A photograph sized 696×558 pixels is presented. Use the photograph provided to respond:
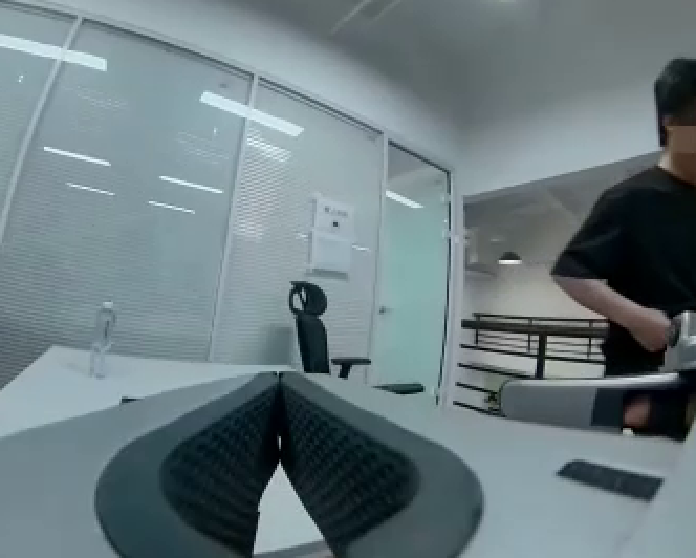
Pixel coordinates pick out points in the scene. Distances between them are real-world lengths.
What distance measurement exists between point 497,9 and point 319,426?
3458mm

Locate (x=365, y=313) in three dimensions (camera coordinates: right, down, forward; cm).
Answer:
(11.9, 22.9, 213.6)

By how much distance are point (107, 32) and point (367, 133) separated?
182.5 cm

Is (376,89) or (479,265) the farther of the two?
(479,265)

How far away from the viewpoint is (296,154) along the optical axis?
178.9cm

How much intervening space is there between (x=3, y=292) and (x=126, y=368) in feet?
2.421

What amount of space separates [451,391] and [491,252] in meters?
4.410

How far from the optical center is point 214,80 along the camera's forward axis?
4.734 feet

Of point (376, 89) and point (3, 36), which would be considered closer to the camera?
point (3, 36)

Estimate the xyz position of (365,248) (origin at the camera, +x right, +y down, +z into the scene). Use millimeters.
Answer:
(122, -201, 2135)

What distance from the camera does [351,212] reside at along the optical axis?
2053mm

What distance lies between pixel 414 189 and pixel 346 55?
1194mm

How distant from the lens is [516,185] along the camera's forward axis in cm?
260.1

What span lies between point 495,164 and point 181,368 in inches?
114.35

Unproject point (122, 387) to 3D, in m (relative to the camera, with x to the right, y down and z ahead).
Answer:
(-0.616, 0.337, 0.753)

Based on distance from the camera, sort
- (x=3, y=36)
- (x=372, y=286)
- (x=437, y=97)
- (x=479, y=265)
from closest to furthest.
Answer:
1. (x=3, y=36)
2. (x=372, y=286)
3. (x=437, y=97)
4. (x=479, y=265)

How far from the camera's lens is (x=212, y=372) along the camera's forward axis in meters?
1.123

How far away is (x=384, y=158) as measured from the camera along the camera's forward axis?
2252 millimetres

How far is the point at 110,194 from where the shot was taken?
1151 mm

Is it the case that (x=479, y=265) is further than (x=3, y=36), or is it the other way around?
(x=479, y=265)

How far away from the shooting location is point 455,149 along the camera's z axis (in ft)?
9.555

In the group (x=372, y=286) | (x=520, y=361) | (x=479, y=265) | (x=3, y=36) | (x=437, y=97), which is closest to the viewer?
(x=3, y=36)

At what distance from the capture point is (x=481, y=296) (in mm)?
6568
